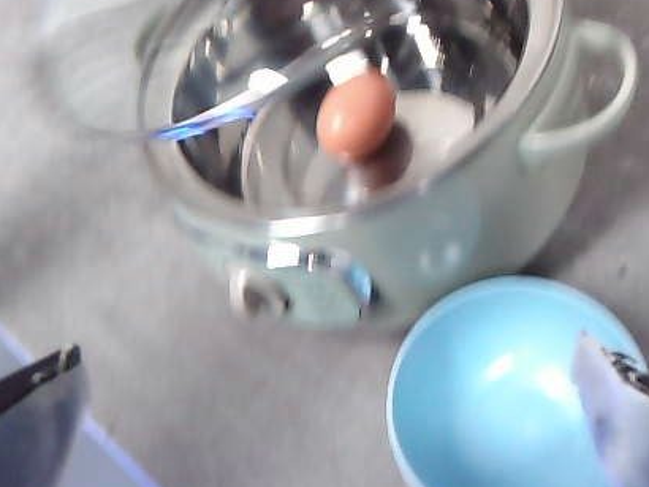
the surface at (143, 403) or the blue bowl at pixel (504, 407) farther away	surface at (143, 403)
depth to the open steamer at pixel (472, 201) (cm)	33.0
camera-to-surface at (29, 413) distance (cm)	10.6
